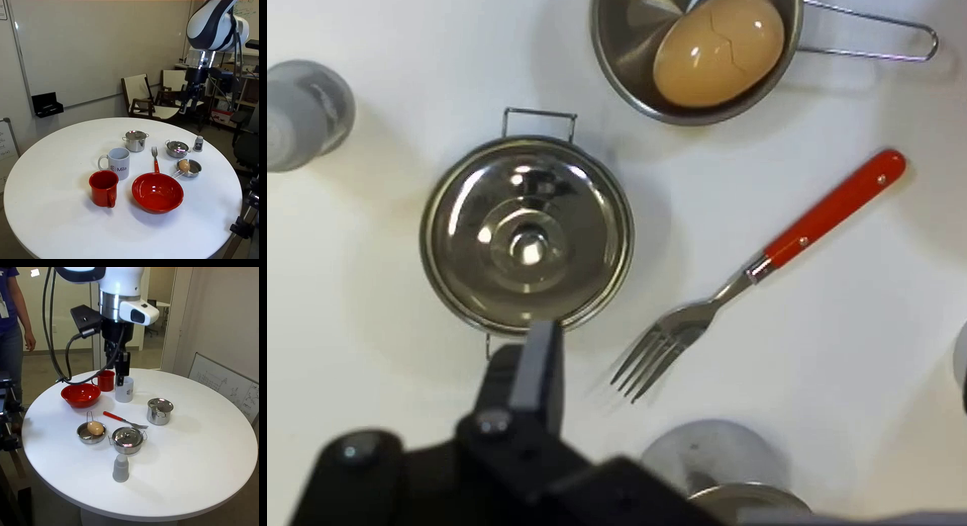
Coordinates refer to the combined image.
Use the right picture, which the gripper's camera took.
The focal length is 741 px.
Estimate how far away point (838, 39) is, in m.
0.37
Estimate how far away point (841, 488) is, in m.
0.46
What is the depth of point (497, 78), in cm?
35.5
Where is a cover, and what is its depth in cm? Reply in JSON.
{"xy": [526, 234], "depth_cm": 34.6}
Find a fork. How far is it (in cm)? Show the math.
Location: (757, 268)
Endpoints: (616, 387), (895, 150)
Size in pixels = √((895 - 616)² + (387 - 150)²) = 366 px
Actual size ≈ 19.5 cm
Distance = focal length × actual size / size in pixels = 741 × 19.5 / 366 = 39.5 cm
